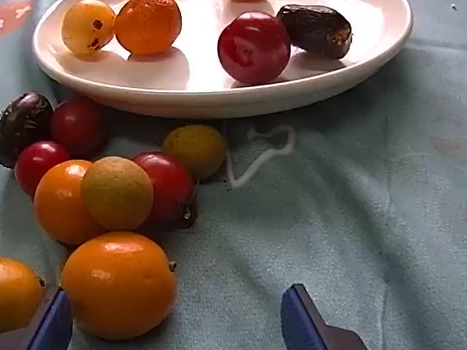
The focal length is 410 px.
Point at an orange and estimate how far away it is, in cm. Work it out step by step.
Position in the image: (119, 284)
Edge pixels: (101, 234), (141, 336)
Size in pixels = √((141 - 101)² + (336 - 234)²) = 110 px
Physical size ≈ 3.6 cm
Depth = focal length × physical size / size in pixels = 410 × 3.6 / 110 = 13.4 cm
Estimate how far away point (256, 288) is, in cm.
14.6
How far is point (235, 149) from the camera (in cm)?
19.4
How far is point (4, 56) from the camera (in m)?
0.306
